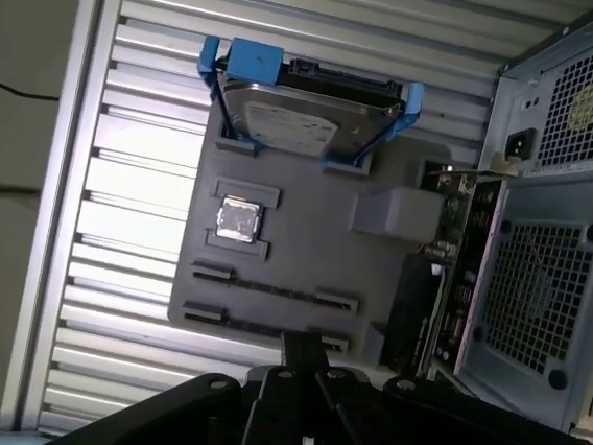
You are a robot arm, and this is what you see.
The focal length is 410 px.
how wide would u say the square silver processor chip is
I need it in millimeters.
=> 36 millimeters.
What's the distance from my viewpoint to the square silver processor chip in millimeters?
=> 351 millimeters.
